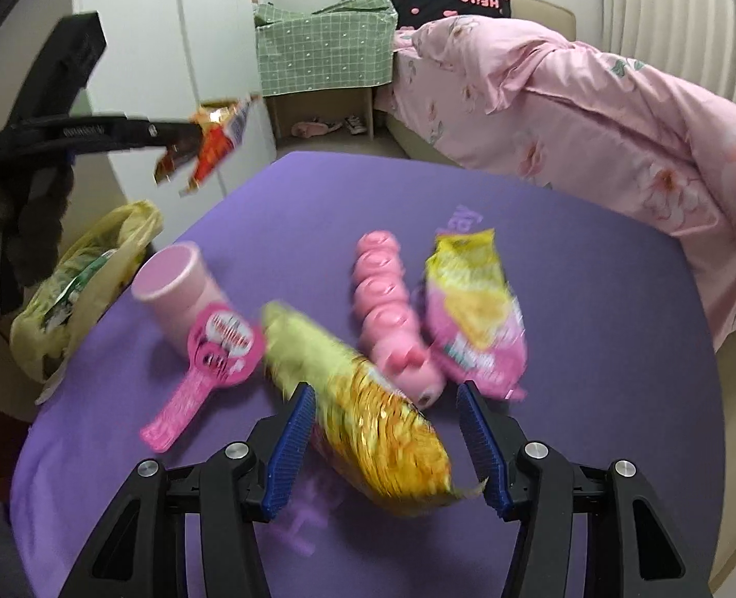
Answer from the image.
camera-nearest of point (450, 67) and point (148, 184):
point (148, 184)
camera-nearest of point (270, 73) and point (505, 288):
point (505, 288)
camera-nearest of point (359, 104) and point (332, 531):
point (332, 531)
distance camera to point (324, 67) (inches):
51.8
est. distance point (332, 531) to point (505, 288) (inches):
6.9
